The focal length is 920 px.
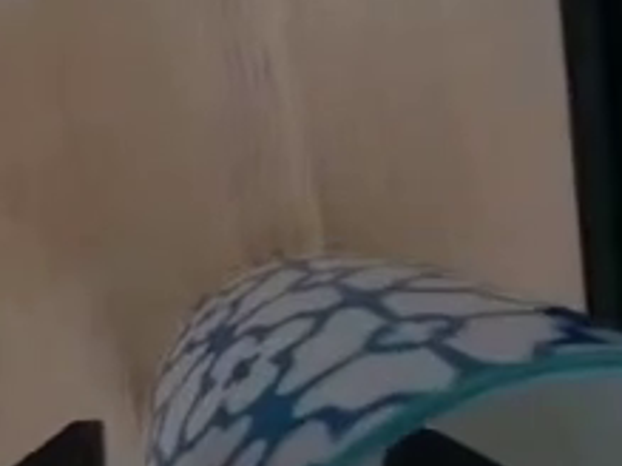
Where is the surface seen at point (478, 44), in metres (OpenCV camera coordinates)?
(0.034, -0.039, 0.205)

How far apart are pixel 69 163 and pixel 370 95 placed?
6.4cm

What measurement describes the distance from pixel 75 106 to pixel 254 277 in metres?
0.05

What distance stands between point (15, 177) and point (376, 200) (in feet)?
0.25

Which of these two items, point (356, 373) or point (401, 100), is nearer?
point (356, 373)

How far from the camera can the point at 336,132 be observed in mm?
198

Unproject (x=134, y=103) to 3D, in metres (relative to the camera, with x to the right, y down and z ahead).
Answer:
(-0.036, -0.026, 0.184)

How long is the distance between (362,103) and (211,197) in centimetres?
3.7

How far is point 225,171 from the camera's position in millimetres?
192

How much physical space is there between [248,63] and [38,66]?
4.2cm

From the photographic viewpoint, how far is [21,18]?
17.4 cm

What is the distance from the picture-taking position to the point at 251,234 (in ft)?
0.64

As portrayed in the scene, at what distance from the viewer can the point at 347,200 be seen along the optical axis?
202 mm

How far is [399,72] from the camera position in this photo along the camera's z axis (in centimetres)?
20.0

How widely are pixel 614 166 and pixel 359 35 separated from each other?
68 millimetres

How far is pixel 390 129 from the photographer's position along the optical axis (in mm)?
202

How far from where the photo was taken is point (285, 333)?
0.14m

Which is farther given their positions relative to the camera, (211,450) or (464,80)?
(464,80)

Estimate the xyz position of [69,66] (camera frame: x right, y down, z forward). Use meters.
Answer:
(-0.048, -0.033, 0.179)

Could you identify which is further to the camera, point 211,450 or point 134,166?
point 134,166

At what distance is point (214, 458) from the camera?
0.377 feet
